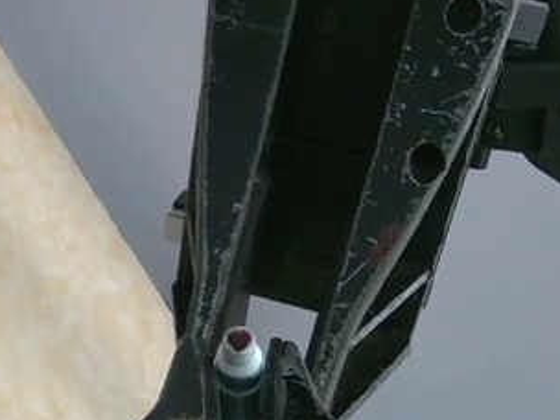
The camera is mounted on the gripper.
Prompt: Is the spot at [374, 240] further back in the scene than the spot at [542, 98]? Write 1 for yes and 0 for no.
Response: 0

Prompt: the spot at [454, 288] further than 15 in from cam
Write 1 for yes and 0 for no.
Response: 1

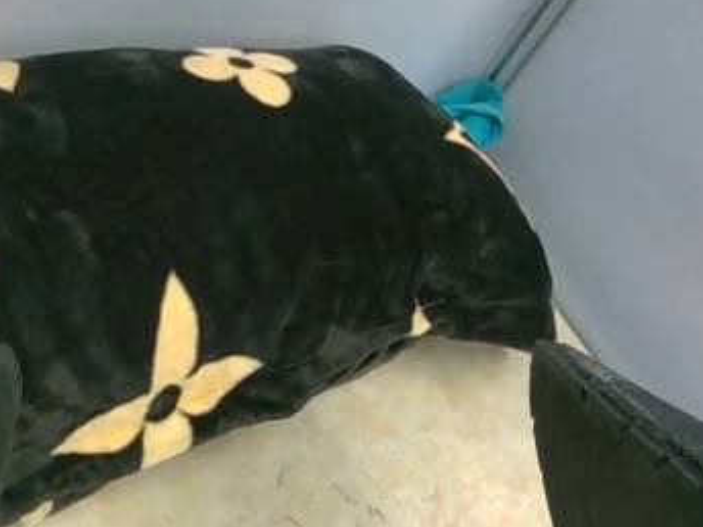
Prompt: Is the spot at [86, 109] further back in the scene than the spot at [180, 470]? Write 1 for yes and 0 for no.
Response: 0

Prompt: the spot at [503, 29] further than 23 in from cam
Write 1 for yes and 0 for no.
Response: 1

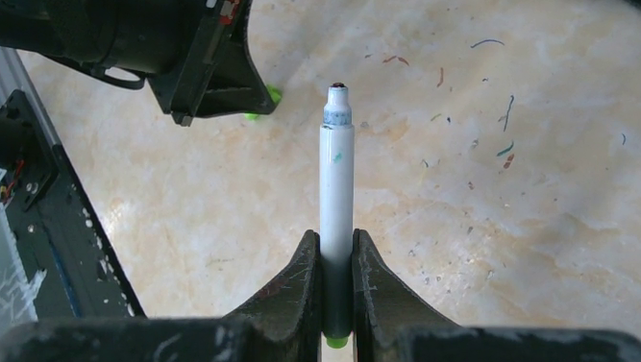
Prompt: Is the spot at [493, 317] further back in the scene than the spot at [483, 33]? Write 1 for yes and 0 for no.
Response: 0

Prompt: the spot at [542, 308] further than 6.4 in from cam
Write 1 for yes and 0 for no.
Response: 1

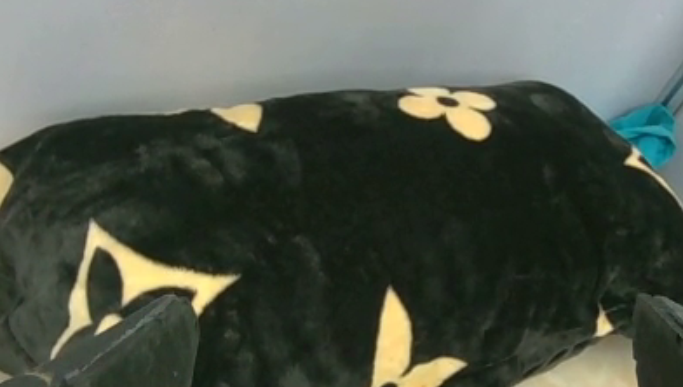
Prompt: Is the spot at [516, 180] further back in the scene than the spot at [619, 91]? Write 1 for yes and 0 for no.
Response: 0

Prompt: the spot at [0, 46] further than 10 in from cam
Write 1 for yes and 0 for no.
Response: 1

